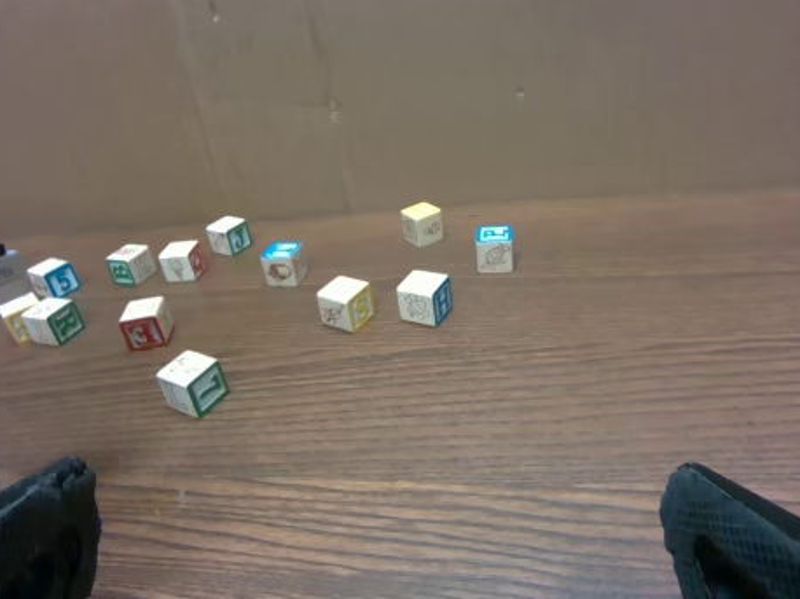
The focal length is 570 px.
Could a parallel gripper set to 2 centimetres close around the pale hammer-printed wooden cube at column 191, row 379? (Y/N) N.
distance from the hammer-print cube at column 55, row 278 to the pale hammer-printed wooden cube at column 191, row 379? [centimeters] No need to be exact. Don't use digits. Twenty-eight centimetres.
